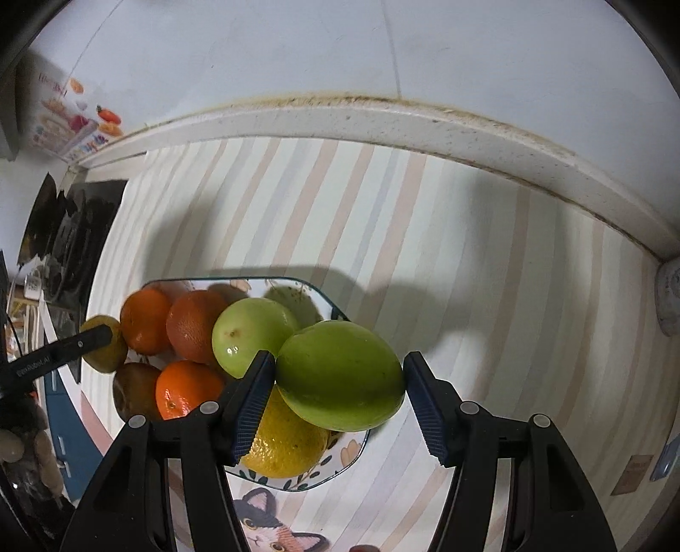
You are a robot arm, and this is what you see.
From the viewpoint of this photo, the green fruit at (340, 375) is 9 cm away.
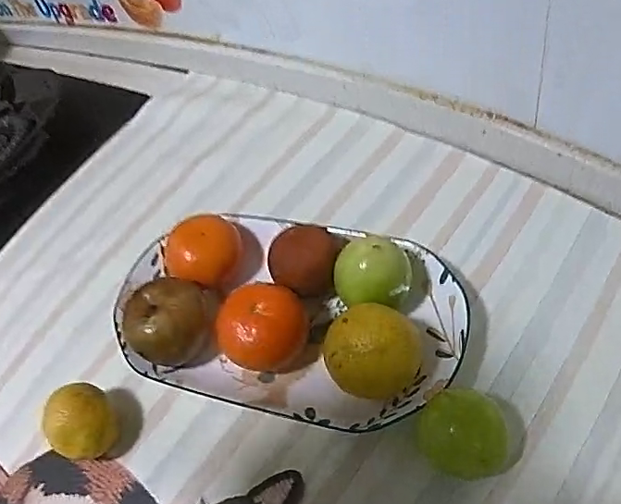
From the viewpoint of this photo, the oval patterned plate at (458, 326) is 38 cm away.
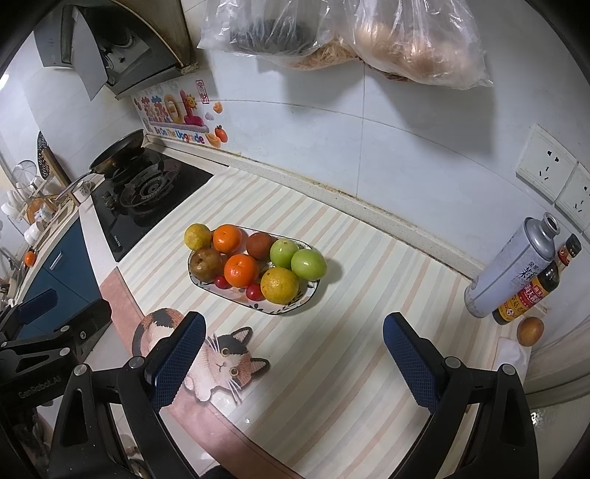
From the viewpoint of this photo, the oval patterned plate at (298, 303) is 37 cm away.
